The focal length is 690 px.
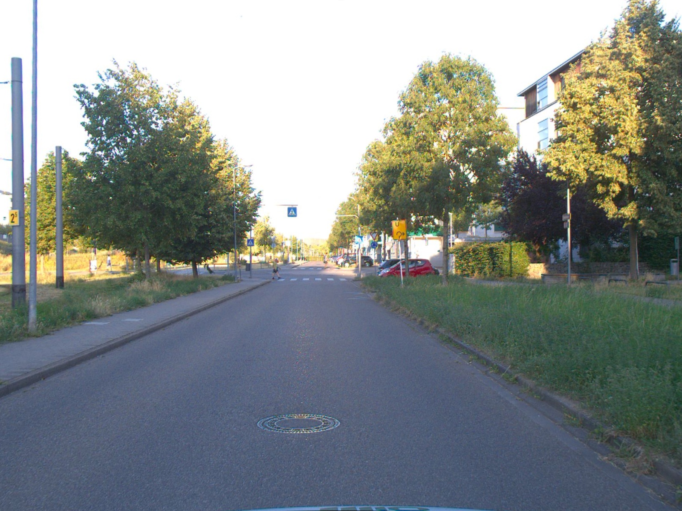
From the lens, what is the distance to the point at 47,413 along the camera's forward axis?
23.2 ft

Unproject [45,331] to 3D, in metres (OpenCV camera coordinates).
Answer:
(-5.85, 1.43, 13.61)

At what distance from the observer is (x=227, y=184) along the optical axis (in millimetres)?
43843

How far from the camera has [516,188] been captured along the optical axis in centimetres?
3899

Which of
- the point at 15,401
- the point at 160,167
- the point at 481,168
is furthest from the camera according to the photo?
the point at 160,167

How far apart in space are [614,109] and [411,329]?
14.6 metres

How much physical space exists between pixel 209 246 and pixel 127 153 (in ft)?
63.8

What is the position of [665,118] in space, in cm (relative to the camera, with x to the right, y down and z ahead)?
(1164, -468, 2471)

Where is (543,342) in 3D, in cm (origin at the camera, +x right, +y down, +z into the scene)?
(262, 107, 891)

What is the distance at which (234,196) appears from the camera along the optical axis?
4428 centimetres

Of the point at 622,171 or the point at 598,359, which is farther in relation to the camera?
the point at 622,171

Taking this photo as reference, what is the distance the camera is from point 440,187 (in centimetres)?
2400

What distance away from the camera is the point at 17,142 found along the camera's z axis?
18.4m

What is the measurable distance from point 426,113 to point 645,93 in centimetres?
1007

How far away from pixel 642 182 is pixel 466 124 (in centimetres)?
716

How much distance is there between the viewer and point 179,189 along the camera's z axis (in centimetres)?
2670

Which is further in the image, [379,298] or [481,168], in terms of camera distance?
[379,298]

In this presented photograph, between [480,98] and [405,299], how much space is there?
9.46 m

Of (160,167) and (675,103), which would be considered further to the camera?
(160,167)

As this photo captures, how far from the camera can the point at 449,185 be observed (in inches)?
954

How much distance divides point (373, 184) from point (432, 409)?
31.8 m

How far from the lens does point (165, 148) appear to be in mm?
26757

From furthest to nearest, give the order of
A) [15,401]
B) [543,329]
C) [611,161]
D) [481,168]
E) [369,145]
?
[369,145]
[611,161]
[481,168]
[543,329]
[15,401]
